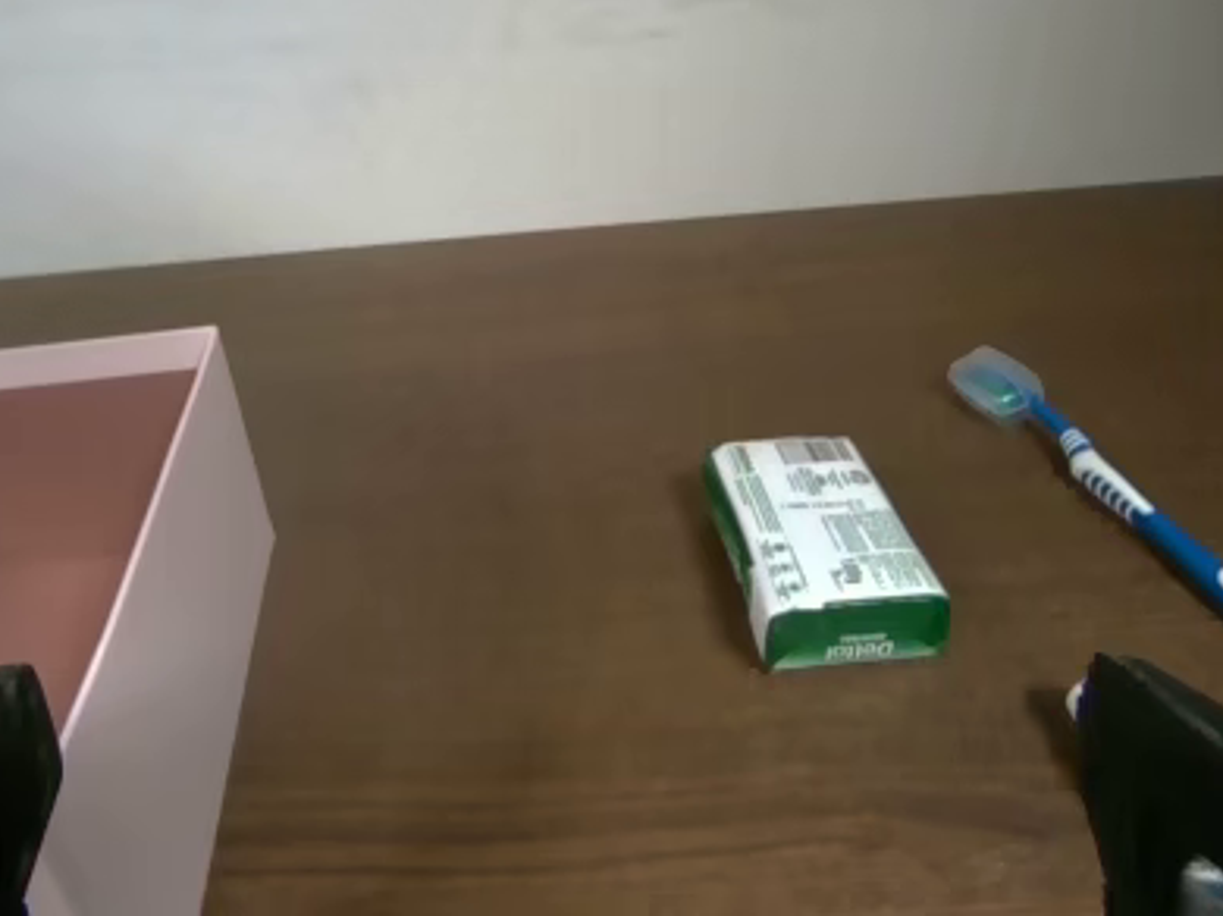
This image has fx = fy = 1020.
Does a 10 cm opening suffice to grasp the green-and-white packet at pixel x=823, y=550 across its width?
Yes
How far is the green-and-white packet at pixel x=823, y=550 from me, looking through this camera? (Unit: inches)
12.6 in
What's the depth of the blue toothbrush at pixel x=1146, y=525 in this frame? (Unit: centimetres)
34.5 cm
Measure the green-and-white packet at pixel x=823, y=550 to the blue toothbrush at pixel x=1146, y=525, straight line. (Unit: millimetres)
121 mm
